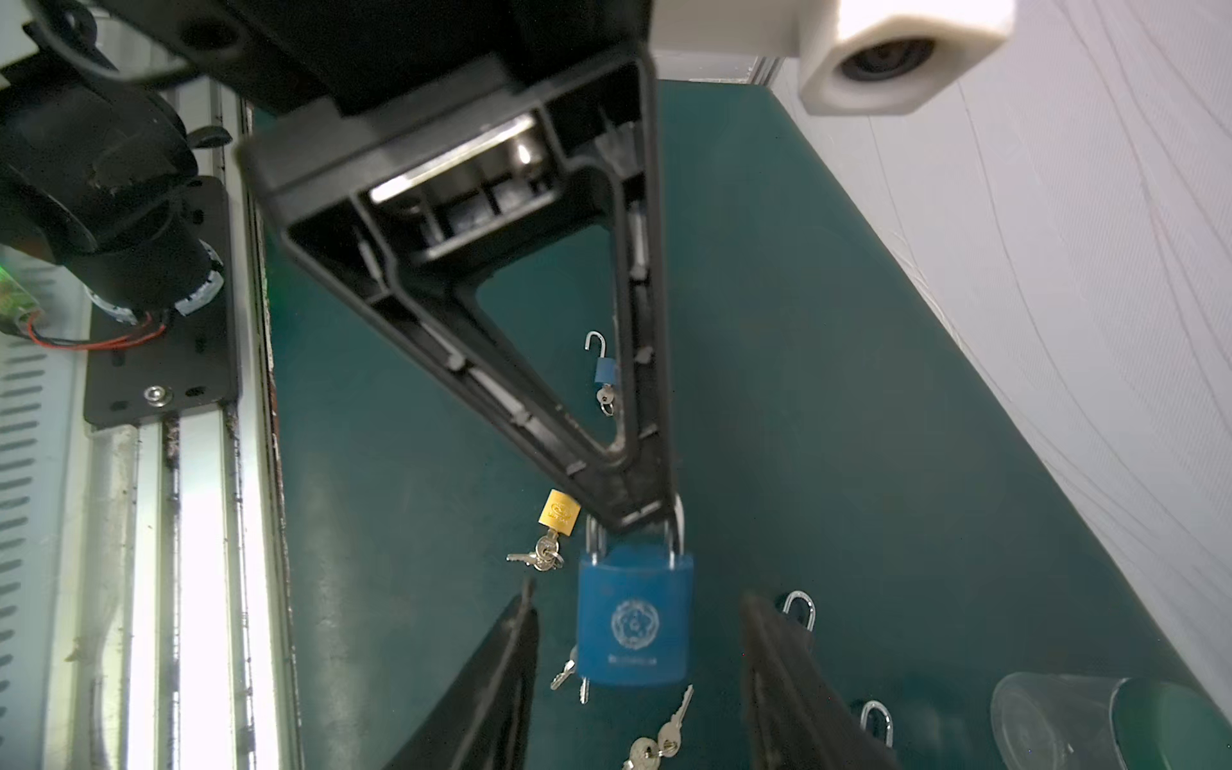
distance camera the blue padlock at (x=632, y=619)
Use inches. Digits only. 3.5
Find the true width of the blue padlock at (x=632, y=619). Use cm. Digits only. 2.3
